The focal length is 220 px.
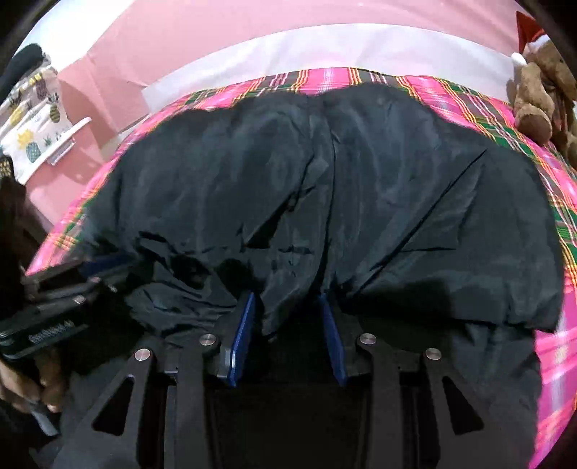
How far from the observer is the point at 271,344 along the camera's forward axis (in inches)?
3.96

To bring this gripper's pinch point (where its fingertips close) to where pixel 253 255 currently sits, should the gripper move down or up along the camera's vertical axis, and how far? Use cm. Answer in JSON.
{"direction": "up", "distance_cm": 2.9}

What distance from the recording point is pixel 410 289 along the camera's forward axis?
10.1 cm

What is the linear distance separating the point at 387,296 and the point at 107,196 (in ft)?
0.834

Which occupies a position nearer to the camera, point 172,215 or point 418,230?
point 418,230

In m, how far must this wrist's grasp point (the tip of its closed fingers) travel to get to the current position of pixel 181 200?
0.103

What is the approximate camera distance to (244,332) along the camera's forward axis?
0.081 meters

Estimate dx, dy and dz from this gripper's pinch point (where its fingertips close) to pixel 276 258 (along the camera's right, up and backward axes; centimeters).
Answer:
(-0.6, 2.8, 0.9)

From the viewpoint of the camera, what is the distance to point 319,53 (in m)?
0.472

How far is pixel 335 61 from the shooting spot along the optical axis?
48.1 cm

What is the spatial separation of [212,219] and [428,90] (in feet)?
1.883

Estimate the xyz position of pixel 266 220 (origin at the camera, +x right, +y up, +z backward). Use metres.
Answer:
(-0.011, 0.012, -0.126)

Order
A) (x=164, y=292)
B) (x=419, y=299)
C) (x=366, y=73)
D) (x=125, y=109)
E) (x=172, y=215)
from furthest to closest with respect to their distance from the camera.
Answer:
(x=125, y=109), (x=366, y=73), (x=172, y=215), (x=164, y=292), (x=419, y=299)

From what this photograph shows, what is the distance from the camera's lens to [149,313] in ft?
0.368

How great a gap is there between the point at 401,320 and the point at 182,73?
37.10 inches

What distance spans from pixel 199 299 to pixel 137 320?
0.157 ft

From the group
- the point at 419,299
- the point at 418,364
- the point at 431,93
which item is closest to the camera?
the point at 418,364

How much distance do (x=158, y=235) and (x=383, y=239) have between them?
0.481 ft

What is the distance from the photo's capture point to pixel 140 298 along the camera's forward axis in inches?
4.61

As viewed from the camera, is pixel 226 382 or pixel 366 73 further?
pixel 366 73

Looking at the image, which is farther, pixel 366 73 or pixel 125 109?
pixel 125 109

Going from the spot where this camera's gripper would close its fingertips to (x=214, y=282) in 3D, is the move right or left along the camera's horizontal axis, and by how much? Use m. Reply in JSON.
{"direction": "left", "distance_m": 0.041}

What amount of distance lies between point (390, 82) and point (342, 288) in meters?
0.579

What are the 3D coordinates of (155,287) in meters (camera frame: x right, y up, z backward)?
(-0.084, -0.029, -0.123)

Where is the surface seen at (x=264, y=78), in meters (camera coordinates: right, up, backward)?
(-0.067, 0.501, -0.542)

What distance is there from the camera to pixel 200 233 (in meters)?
0.132

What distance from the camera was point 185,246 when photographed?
0.432ft
